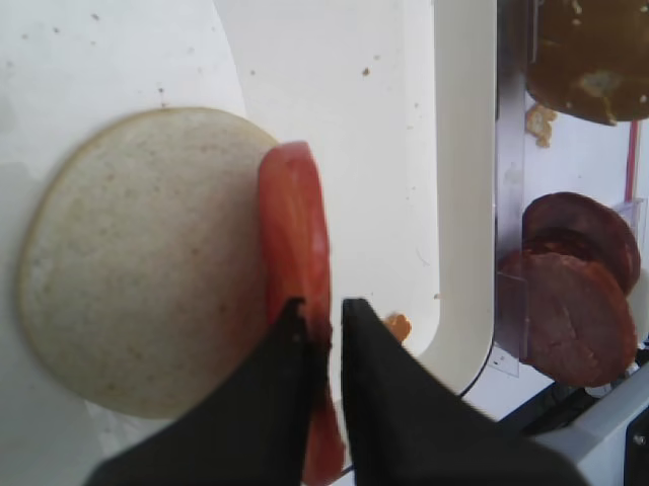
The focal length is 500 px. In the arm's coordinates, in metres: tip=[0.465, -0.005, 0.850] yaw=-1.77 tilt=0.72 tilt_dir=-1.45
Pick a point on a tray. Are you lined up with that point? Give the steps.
Tray: pixel (464, 203)
Spot straight below the gripper: (234, 290)
Error right in the image ≈ 0.112 m
Error up in the image ≈ 0.018 m
Image right, in the arm's axes = (cos(yaw), sin(yaw)) = (cos(-1.77), sin(-1.77)) = (-0.198, -0.980)
Image up, in the arm's axes = (-sin(yaw), cos(yaw)) = (0.980, -0.198)
Move = error right × image right + error up × image up = 0.112 × (-0.198, -0.980) + 0.018 × (0.980, -0.198) = (-0.005, -0.113) m
New position = tip + move = (0.465, -0.005) + (-0.005, -0.113) = (0.460, -0.118) m
Distance to move = √((-0.005)² + (-0.113)²) = 0.113 m
Lined up (within 0.02 m)? 0.113 ≥ 0.02, so no
